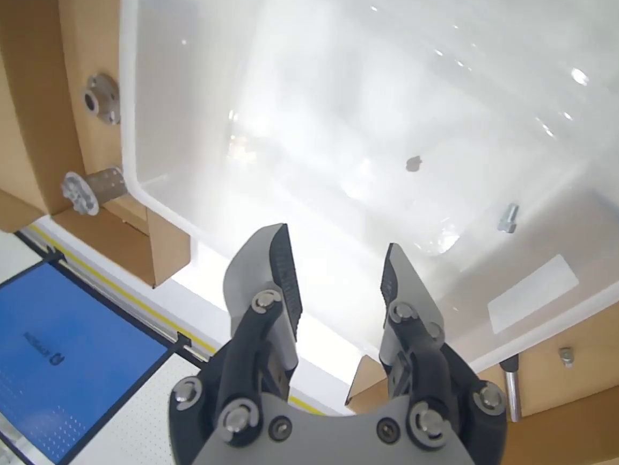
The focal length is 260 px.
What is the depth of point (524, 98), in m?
0.159
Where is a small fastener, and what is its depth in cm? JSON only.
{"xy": [565, 355], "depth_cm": 22.7}
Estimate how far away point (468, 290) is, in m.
0.230
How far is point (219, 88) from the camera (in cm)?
22.1
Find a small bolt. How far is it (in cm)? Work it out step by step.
Position in the image: (509, 217)
Opposite edges: (505, 232), (512, 203)
Size in the image = √((512 - 505)² + (232 - 203)²) = 30 px
Physical size ≈ 2.3 cm
Depth = focal length × physical size / size in the image = 260 × 2.3 / 30 = 19.9 cm
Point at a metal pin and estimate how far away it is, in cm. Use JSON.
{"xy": [513, 390], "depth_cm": 26.7}
